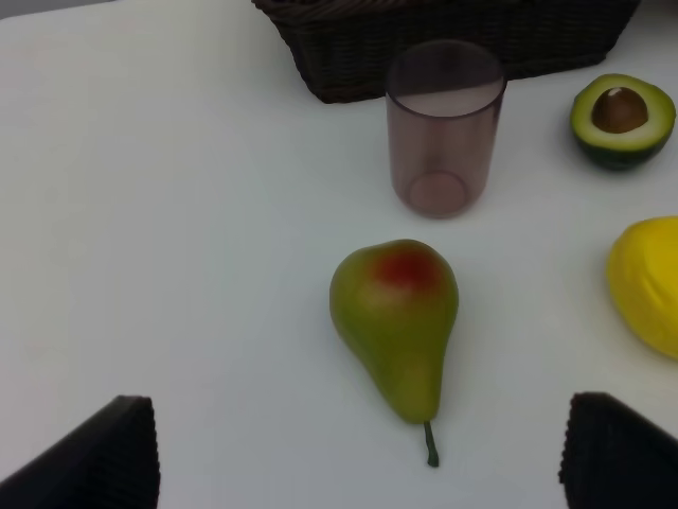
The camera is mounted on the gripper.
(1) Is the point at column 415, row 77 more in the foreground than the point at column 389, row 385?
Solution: nope
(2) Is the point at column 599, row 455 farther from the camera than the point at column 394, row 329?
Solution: nope
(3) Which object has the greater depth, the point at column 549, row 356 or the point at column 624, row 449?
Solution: the point at column 549, row 356
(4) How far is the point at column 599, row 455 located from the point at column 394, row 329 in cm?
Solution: 22.6 cm
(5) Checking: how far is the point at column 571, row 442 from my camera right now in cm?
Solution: 11.9 cm
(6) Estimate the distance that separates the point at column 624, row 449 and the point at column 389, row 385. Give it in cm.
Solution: 24.0 cm
